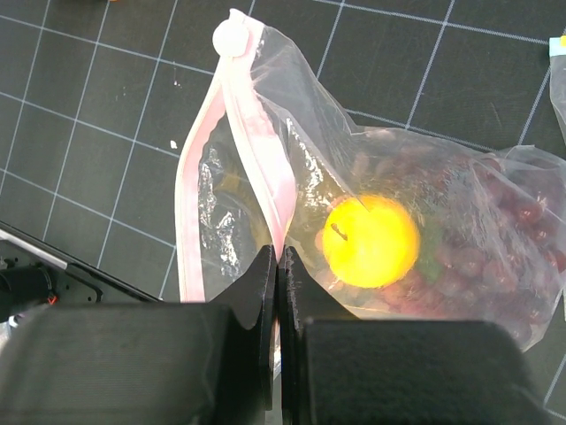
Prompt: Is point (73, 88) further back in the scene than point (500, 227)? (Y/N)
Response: Y

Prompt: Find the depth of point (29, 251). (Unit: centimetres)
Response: 49.7 centimeters

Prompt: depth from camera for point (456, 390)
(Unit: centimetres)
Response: 3.0 centimeters

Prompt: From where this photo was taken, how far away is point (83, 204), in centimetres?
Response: 47.4 centimeters

